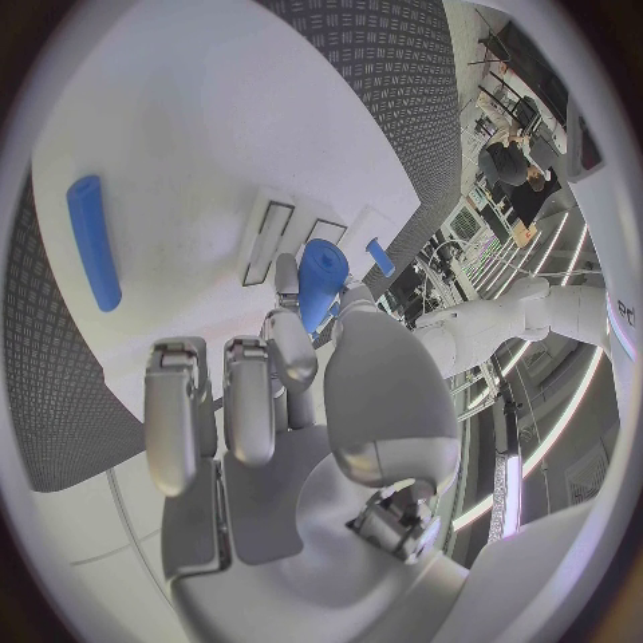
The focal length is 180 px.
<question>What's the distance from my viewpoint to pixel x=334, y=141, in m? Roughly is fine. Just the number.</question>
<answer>0.09</answer>
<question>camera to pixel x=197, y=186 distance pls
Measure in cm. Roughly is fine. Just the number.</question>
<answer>7</answer>
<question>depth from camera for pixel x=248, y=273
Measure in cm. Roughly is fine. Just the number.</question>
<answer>12</answer>
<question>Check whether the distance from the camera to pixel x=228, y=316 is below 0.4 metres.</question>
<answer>Yes</answer>
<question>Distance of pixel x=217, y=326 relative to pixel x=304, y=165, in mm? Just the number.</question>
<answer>129</answer>
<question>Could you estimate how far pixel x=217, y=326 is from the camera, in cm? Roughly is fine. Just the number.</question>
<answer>15</answer>
